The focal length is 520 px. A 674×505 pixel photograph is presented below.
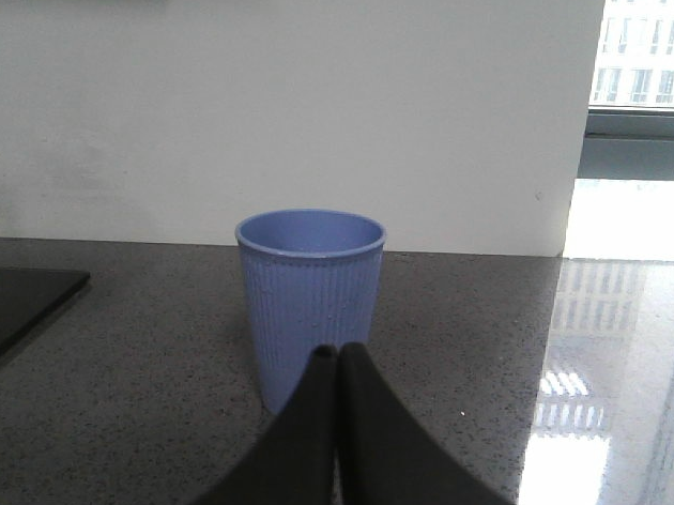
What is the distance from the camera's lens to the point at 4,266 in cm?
50.3

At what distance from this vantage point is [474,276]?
51.0 centimetres

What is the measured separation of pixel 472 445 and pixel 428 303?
17.9 cm

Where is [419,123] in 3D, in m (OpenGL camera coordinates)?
(0.083, 0.129, -0.522)

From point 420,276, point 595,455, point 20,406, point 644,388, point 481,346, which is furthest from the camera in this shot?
point 420,276

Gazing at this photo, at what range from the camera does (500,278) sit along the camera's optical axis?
1.658 feet

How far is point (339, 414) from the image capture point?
3.55 inches

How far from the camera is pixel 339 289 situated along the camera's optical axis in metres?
0.25

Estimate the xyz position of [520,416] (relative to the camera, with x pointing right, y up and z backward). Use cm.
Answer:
(10.8, -9.7, -31.2)

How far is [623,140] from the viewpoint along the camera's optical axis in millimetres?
834

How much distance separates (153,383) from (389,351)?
16.0 cm

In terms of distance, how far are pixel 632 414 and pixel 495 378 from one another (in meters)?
0.08

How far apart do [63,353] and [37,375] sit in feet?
0.09

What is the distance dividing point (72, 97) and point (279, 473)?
557 mm

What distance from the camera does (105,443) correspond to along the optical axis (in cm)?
28.1

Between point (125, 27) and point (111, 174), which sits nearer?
point (125, 27)

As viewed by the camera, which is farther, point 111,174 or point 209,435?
point 111,174

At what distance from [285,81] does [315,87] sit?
1.20 inches

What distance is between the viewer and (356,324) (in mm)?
261

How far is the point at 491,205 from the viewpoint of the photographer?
21.61 inches

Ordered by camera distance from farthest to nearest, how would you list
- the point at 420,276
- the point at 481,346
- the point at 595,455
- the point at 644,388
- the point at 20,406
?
the point at 420,276 > the point at 481,346 > the point at 644,388 > the point at 20,406 > the point at 595,455

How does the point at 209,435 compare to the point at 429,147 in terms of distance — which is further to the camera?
the point at 429,147

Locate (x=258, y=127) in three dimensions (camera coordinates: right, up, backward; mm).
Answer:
(-80, 128, -535)
